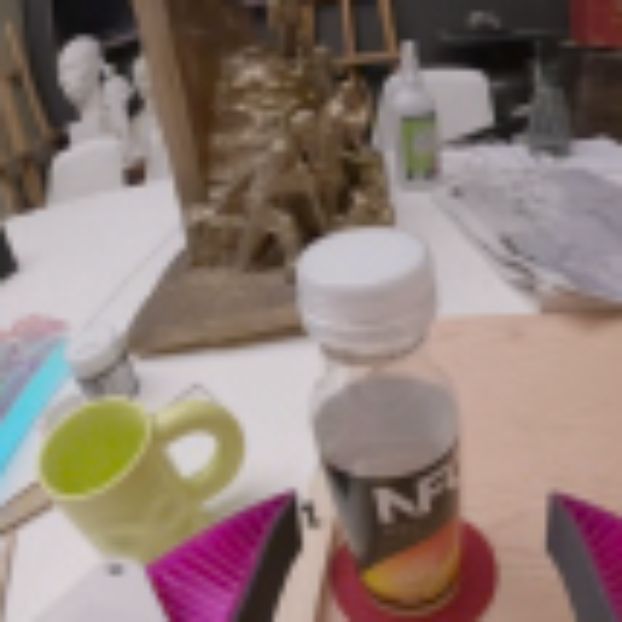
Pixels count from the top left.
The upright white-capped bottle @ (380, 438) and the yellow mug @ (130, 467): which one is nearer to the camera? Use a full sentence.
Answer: Comparing the upright white-capped bottle @ (380, 438) with the yellow mug @ (130, 467), the nearer to the camera is the upright white-capped bottle.
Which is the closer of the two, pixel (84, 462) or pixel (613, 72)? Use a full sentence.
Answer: Of pixel (84, 462) and pixel (613, 72), the one in front from the camera's view is pixel (84, 462).
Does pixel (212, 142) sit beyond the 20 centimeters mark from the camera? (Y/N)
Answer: Y.
